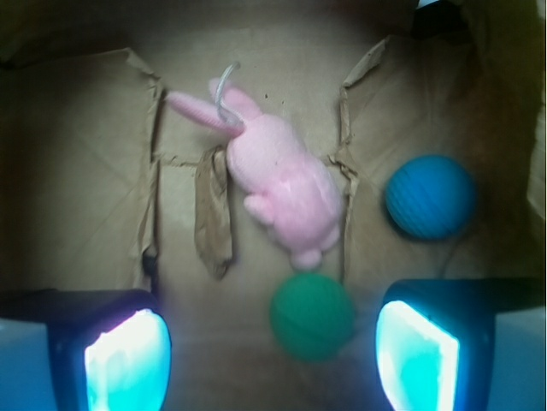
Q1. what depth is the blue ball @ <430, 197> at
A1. Looking through the camera, the blue ball @ <430, 197> is about 0.120 m away.

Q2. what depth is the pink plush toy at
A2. Looking through the camera, the pink plush toy is about 0.119 m away.

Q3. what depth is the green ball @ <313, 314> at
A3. Looking through the camera, the green ball @ <313, 314> is about 0.120 m away.

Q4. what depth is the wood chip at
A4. Looking through the camera, the wood chip is about 0.134 m away.

